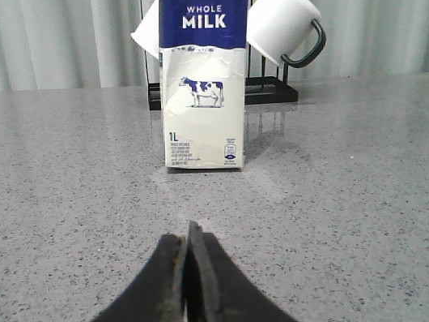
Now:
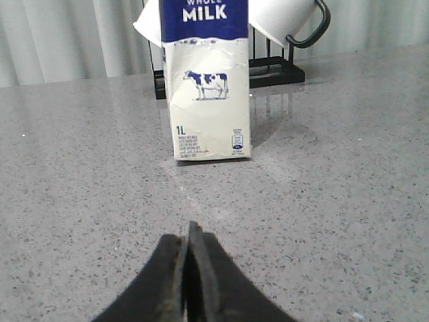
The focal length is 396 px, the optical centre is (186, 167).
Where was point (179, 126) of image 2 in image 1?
[172, 133]
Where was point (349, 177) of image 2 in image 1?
[341, 191]
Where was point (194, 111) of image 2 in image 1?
[188, 118]
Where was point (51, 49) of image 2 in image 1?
[46, 56]
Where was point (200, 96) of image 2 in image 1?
[195, 103]
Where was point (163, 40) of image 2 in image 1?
[160, 47]
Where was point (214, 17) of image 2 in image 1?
[213, 26]
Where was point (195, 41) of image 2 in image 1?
[193, 49]
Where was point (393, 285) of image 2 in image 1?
[387, 297]
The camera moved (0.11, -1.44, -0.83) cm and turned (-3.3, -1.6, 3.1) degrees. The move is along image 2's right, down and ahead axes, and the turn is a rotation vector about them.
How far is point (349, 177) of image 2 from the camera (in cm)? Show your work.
Match in image 1: (341, 191)
Lens distortion: small
With the camera's turn undone = (341, 191) rotated by (3.3, 1.6, -3.1) degrees = (354, 160)
Shift in y = 160 − 177 = -17 px
Pixels from centre = 160 − 167 = -7 px
Depth = (focal length × move down − pixels from centre × move ahead) ÷ shift = (396 × (-1.44) − (-7) × (-0.83)) ÷ (-17) = (-570.24 − 5.81) ÷ (-17) = -576.05 ÷ (-17) = 33.9 cm
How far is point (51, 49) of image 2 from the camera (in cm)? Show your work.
Match in image 1: (46, 56)
Lens distortion: small
With the camera's turn undone = (46, 56) rotated by (3.3, 1.6, -3.1) degrees = (50, 40)
Shift in y = 40 − 49 = -9 px, too small to triangulate
Estimated depth ≈ 72.9 cm
